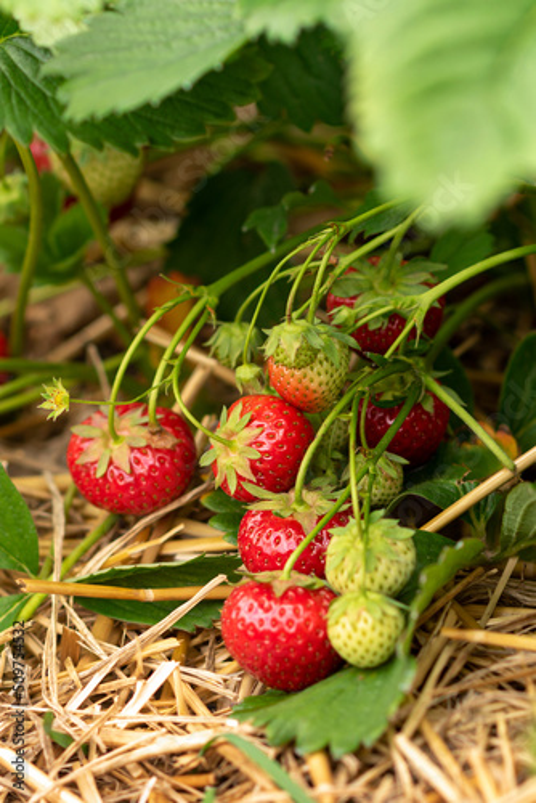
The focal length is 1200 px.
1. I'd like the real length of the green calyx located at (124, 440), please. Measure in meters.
0.027m
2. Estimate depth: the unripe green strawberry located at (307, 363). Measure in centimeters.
30.5cm
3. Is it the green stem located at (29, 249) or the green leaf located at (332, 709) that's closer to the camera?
the green leaf
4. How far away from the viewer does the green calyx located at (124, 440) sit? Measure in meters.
0.346m
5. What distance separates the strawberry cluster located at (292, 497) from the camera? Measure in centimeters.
31.2cm
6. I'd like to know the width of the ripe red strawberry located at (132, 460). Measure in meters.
0.037m
